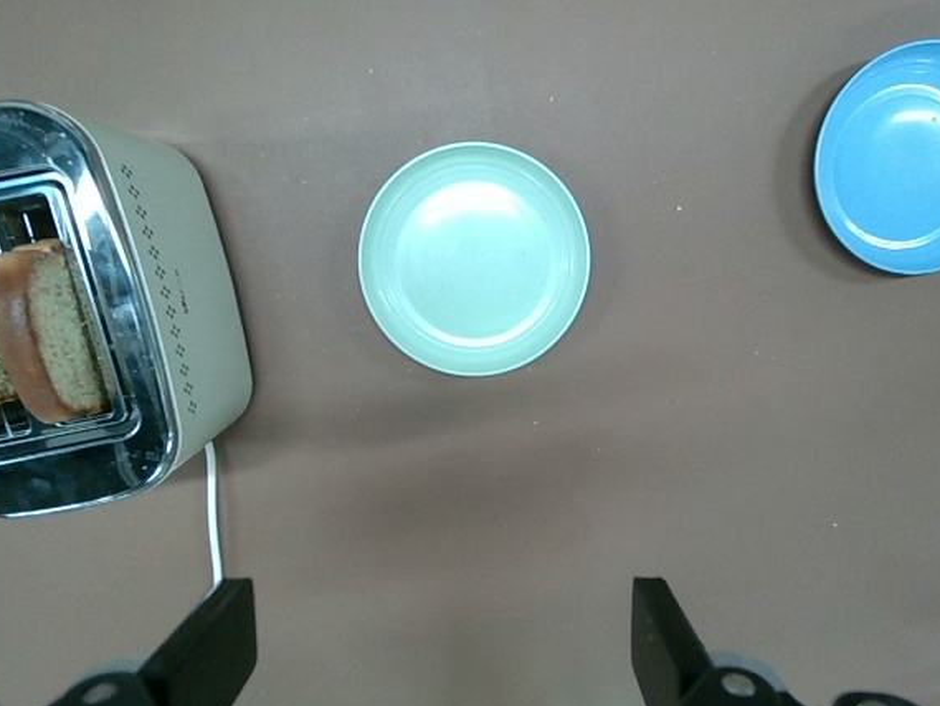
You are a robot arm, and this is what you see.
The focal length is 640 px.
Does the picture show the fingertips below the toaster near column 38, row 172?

yes

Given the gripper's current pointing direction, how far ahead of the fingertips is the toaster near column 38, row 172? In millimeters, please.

217 millimeters

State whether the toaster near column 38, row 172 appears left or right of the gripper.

left

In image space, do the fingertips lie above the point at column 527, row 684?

yes

